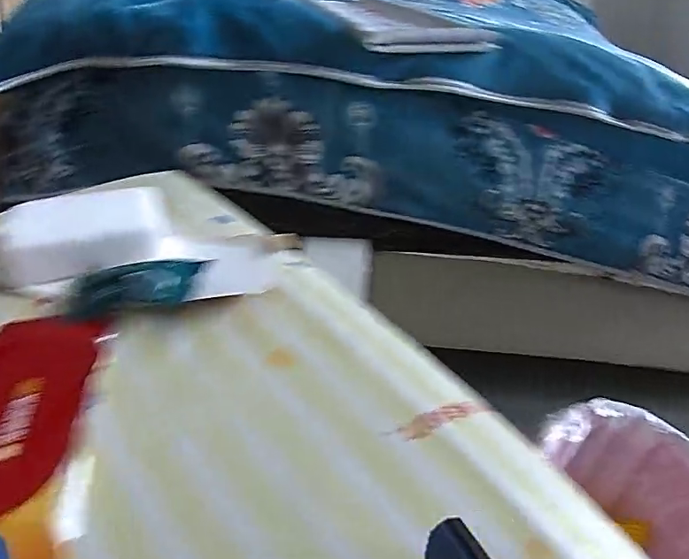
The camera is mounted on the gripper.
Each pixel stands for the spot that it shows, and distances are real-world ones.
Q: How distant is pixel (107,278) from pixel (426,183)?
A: 0.410m
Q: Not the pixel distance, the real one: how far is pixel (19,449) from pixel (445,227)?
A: 0.540m
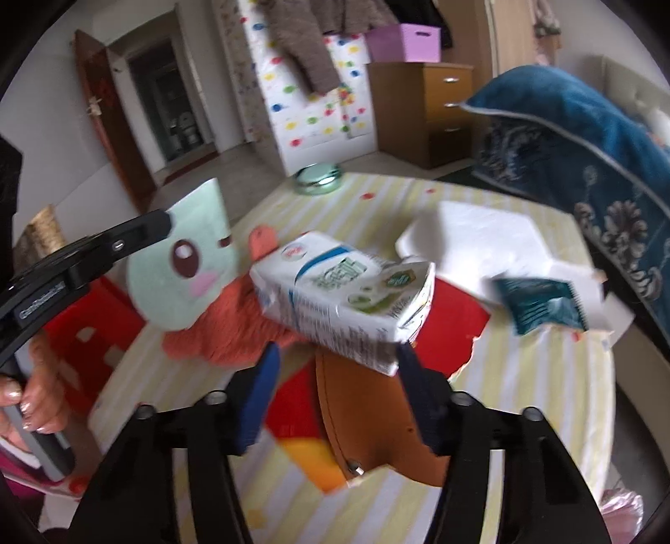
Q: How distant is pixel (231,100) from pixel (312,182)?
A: 2.771m
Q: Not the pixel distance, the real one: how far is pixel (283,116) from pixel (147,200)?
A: 1.677m
